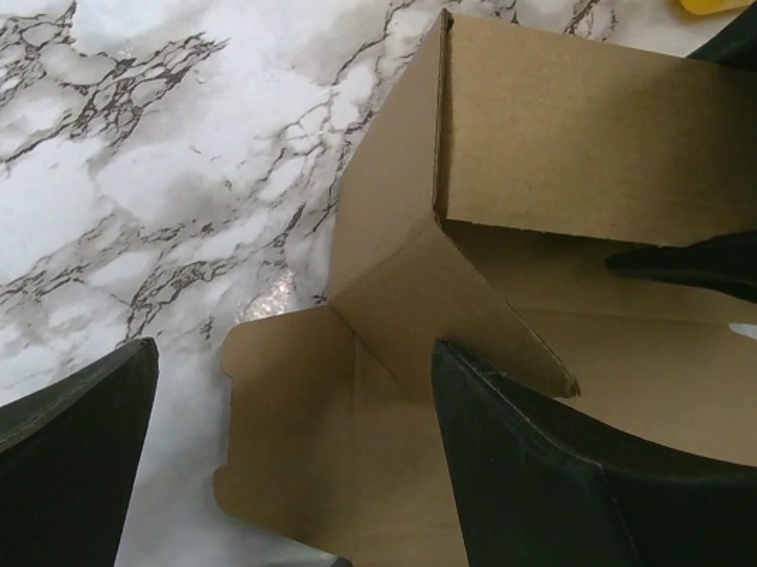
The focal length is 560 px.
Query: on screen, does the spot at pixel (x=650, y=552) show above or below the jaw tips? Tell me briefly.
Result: The spot at pixel (x=650, y=552) appears below the jaw tips in the shot.
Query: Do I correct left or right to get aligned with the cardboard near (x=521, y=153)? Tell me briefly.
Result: Right.
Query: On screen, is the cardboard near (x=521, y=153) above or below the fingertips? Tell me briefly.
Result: The cardboard near (x=521, y=153) appears above the fingertips in the picture.
